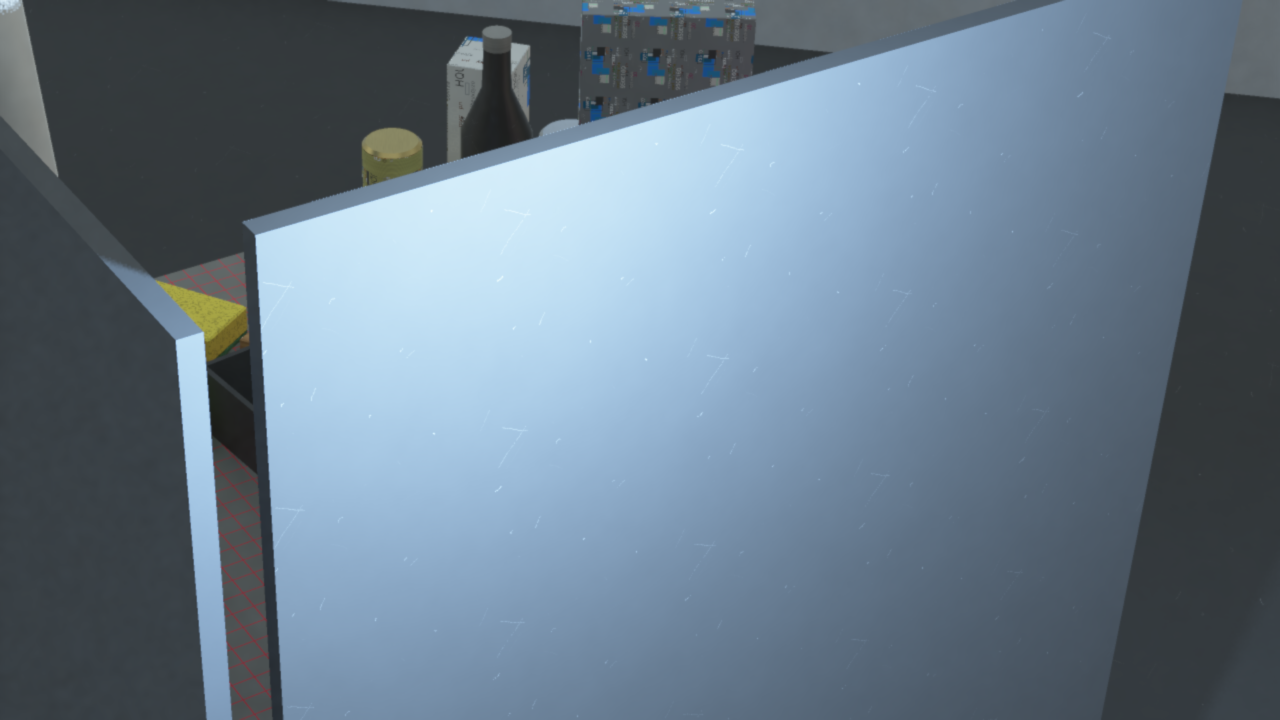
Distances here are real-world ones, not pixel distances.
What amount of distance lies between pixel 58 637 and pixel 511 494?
0.479m

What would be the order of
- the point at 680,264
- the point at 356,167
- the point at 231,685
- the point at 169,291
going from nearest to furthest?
the point at 680,264 < the point at 231,685 < the point at 169,291 < the point at 356,167

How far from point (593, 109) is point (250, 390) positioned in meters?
0.466

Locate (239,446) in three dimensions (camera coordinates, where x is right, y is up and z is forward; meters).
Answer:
(-0.390, -0.084, 2.329)

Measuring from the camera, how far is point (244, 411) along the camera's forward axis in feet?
7.524

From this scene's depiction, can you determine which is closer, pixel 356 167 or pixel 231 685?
pixel 231 685

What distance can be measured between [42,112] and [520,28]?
298.0 centimetres

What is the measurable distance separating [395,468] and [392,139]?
3.051 feet

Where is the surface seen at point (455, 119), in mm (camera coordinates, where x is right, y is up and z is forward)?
(-205, 267, 2660)

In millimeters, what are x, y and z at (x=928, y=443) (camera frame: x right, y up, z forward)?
(257, -74, 2131)

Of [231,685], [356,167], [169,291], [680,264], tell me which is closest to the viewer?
[680,264]

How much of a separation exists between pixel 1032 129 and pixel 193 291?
96.2 centimetres

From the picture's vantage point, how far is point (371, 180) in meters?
2.632

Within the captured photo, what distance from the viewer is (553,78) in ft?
16.045

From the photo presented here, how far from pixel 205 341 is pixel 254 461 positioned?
193 mm

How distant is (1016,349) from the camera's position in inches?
84.18

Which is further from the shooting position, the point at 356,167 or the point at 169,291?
the point at 356,167

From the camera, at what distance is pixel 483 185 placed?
5.522 feet

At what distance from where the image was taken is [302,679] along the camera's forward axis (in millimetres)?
1820

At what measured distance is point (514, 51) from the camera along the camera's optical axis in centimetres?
265.7

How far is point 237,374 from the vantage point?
2.371 m

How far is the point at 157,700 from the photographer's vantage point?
73.86 inches

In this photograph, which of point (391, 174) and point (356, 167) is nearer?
point (391, 174)
